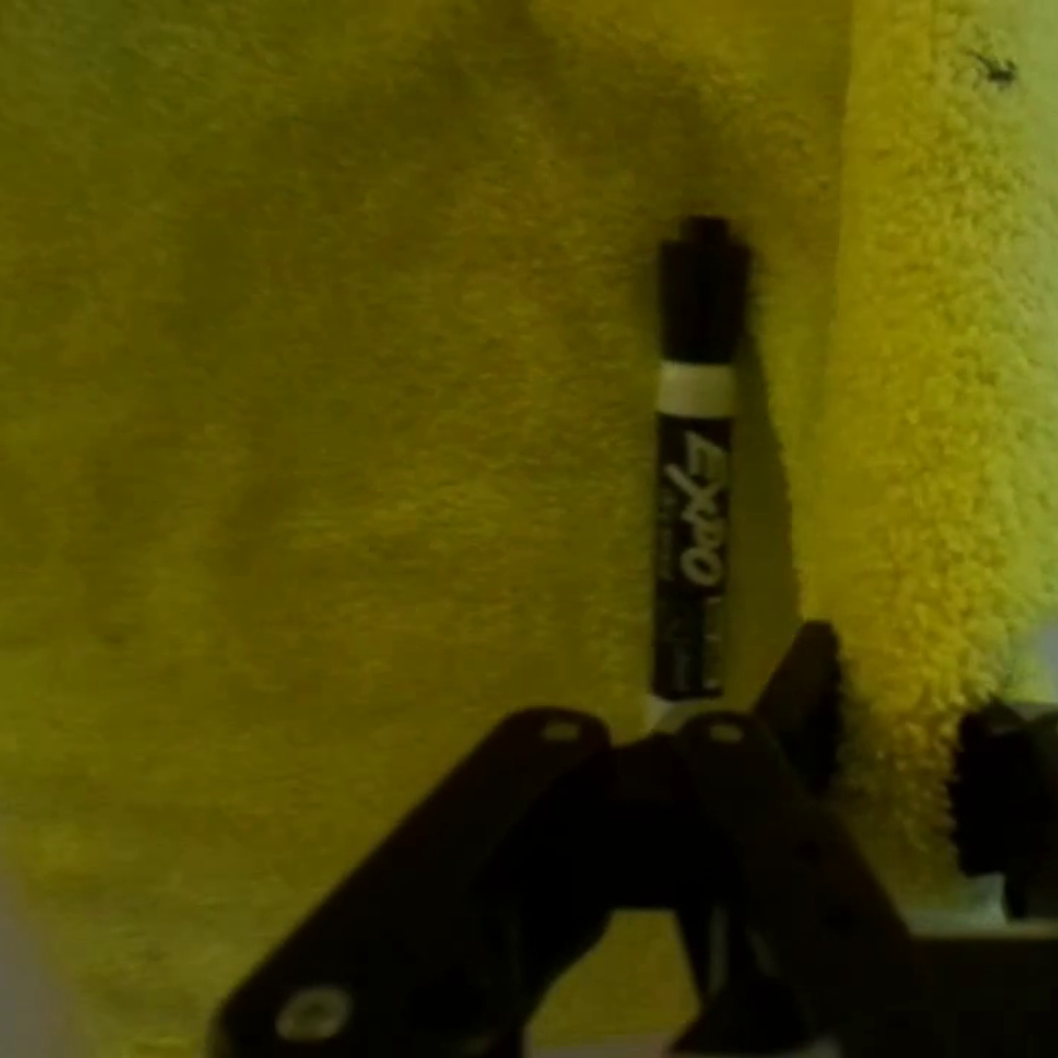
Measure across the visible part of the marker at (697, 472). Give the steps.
True span ~ 1.4 cm
Edge pixels: (656, 471), (728, 473)
Apparent span = sqrt((728 - 656)**2 + (473 - 471)**2) = 72 px
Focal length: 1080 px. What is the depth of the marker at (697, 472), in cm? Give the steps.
Distance = focal length * true span / apparent span = 1080 * 1.4 / 72 = 21.0 cm
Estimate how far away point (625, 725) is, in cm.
26.0
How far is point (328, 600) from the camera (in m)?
0.258
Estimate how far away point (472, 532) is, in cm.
24.9
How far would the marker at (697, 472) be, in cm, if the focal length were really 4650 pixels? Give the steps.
Distance = focal length * true span / apparent span = 4650 * 1.4 / 72 = 90.4 cm
